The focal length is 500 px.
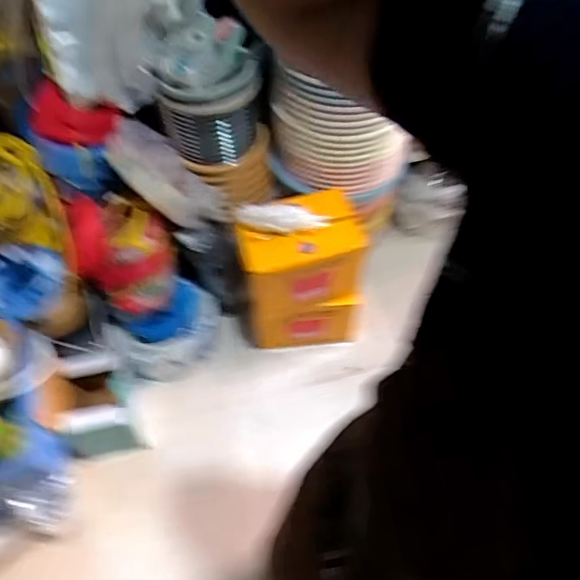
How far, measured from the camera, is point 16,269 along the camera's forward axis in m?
1.272

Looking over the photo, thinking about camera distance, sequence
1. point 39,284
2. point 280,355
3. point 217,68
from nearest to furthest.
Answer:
point 217,68 < point 39,284 < point 280,355

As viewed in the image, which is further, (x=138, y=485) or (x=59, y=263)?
(x=138, y=485)

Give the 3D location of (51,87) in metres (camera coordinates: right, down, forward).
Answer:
(-0.548, -0.464, 1.142)

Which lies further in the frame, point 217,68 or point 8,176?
point 8,176

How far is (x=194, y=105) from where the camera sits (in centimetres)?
112.7

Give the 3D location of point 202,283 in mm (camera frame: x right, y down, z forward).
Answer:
(-265, -20, 1512)

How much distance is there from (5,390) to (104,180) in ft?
1.881

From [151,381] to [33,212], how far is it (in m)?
0.610

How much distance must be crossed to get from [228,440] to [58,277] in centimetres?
67.6

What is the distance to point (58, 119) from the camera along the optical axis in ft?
3.975

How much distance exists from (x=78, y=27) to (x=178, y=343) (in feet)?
2.808

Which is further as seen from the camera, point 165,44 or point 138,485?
point 138,485

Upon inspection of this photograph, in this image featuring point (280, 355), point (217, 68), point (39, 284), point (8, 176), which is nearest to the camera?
point (217, 68)

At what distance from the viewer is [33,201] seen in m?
1.426

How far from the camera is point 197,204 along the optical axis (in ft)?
4.335

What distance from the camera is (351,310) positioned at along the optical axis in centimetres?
149.3

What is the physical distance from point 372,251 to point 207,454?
766mm

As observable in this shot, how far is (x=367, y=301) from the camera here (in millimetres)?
1492

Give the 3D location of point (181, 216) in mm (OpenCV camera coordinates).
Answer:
(-290, -197, 1327)

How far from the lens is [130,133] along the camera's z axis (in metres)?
1.257

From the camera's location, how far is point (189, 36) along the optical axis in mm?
1160

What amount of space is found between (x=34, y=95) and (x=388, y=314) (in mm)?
1223
